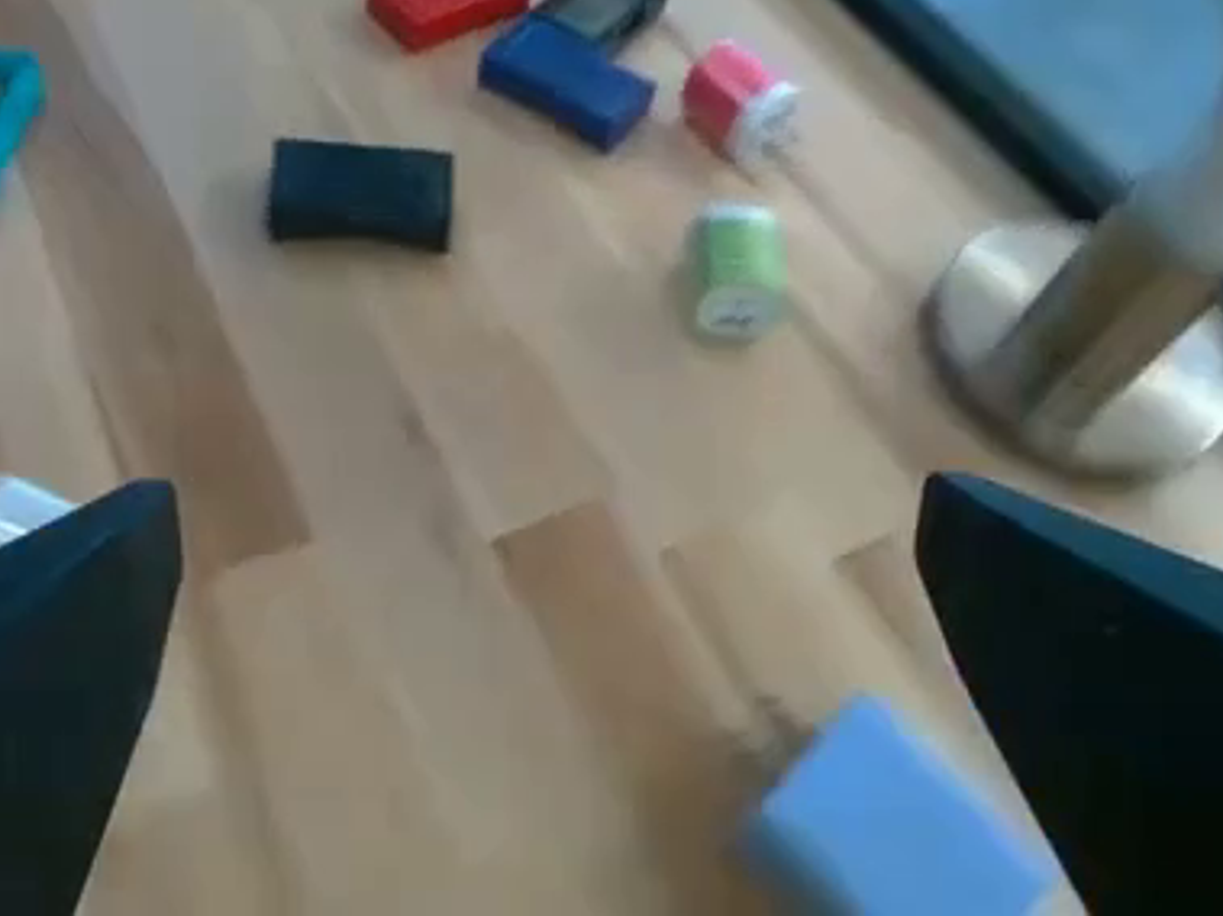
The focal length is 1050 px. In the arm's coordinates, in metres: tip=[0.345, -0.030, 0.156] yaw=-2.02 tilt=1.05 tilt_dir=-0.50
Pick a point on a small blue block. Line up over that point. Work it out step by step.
Small blue block: pixel (550, 72)
Where the gripper would land: (451, 880)
Error right in the picture: about 0.030 m
Error up in the picture: about 0.278 m
Picture right, in the arm's axes = (cos(yaw), sin(yaw)) = (cos(-2.02), sin(-2.02)) = (-0.434, -0.901)
Picture up, in the arm's axes = (-sin(yaw), cos(yaw)) = (0.901, -0.434)
Move = error right * picture right + error up * picture up = 0.030 * (-0.434, -0.901) + 0.278 * (0.901, -0.434) = (0.237, -0.148) m
New position = tip + move = (0.345, -0.030) + (0.237, -0.148) = (0.582, -0.178) m
Distance to move = sqrt(0.237^2 + (-0.148)^2) = 0.279 m
Lined up before moving (within 0.02 m)? 0.279 >= 0.02, so no
